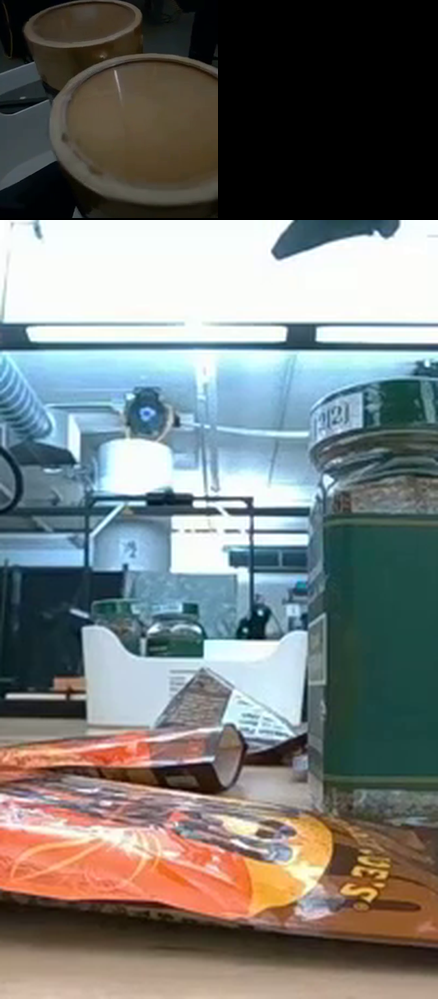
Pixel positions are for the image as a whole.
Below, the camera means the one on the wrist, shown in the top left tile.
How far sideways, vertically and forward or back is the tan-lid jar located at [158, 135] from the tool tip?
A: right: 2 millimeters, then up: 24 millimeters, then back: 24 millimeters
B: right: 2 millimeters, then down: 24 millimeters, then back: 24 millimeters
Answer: A
